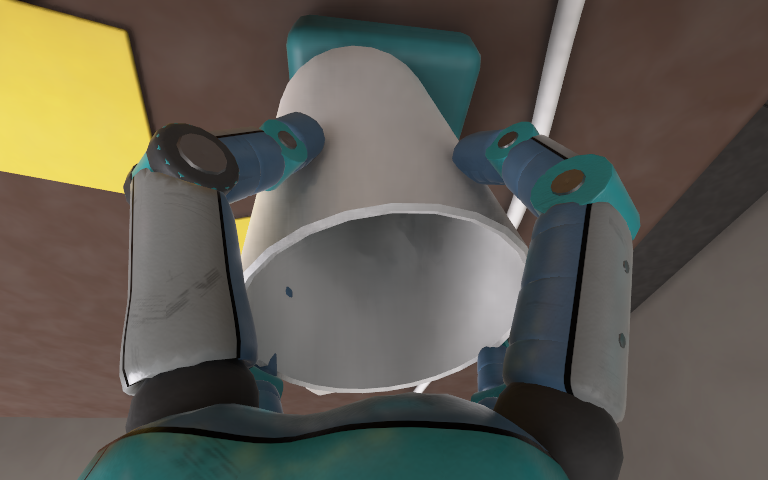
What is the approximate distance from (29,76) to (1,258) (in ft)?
0.902

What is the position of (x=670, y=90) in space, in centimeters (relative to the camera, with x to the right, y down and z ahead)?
(22.0, -11.5, 25.9)

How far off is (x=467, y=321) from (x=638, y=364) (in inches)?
89.63

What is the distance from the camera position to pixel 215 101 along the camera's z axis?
0.853 ft

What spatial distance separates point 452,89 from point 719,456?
6.854 feet

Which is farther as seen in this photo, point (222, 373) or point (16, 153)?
point (16, 153)

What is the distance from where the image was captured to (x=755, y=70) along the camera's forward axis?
250mm

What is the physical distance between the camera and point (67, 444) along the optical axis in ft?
7.754

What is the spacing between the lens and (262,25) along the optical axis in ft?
0.734

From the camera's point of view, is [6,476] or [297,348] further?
[6,476]

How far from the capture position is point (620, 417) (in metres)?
0.046

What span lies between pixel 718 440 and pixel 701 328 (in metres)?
0.460

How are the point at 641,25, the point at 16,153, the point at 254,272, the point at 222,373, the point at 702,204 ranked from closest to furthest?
the point at 222,373 < the point at 254,272 < the point at 641,25 < the point at 16,153 < the point at 702,204

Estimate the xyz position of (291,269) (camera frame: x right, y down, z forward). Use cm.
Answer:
(-4.5, 1.4, 16.4)

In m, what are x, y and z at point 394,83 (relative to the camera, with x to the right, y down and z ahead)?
(0.005, -0.069, 0.150)

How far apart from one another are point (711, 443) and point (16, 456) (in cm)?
404.4

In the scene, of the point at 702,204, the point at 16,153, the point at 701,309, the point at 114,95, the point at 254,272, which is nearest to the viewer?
the point at 254,272

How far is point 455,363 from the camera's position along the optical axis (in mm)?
142

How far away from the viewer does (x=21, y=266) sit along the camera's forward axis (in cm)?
39.8

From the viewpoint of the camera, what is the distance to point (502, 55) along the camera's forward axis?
0.239 meters

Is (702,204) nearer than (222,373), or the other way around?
(222,373)

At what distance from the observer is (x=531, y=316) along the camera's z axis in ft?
0.168

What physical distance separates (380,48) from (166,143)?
172 mm
